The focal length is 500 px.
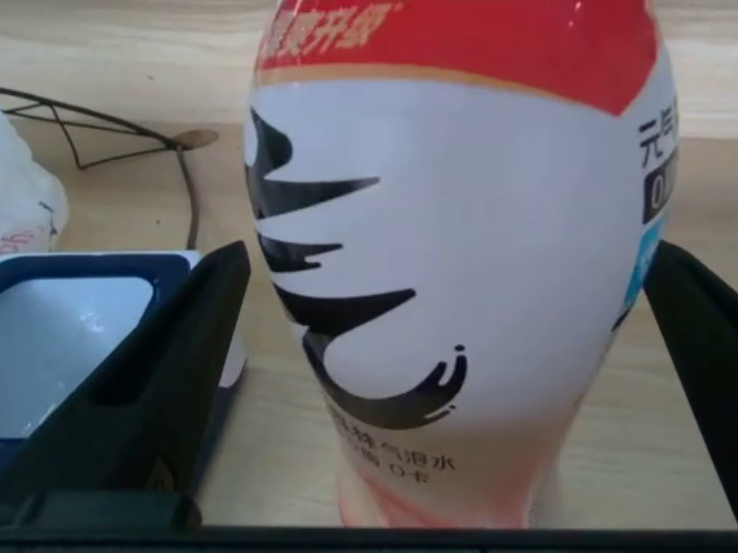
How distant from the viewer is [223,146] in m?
0.481

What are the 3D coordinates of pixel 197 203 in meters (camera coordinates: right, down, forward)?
(-0.132, -0.057, 0.404)

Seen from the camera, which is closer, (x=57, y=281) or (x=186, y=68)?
(x=57, y=281)

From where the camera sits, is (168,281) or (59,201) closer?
(168,281)

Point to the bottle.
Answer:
(457,263)

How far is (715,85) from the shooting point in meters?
0.350

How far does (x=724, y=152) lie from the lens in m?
0.365

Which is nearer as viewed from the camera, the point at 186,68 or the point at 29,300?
the point at 29,300

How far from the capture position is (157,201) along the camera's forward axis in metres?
0.408

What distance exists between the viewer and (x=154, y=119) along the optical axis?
0.517m

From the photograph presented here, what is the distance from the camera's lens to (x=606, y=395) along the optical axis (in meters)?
0.217

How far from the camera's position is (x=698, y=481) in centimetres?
18.2

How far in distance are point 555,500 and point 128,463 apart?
0.164 m

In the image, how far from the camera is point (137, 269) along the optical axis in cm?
20.6

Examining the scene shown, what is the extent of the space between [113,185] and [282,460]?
1.072ft

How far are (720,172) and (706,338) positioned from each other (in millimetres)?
335

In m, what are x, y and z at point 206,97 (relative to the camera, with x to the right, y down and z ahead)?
(-0.152, -0.169, 0.488)

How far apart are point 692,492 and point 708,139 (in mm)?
307
